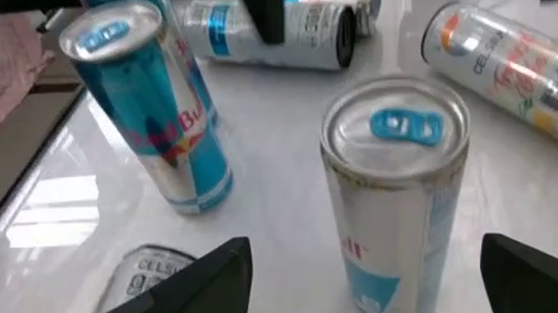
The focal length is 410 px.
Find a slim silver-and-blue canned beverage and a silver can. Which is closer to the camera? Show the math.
Slim silver-and-blue canned beverage: at (117, 45), depth ≈ 19.8 cm
Silver can: at (394, 133), depth ≈ 14.1 cm
Comparison: 14.1 < 19.8
Closer to the camera: silver can
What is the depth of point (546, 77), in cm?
26.6
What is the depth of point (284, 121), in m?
0.35
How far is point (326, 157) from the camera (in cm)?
14.2
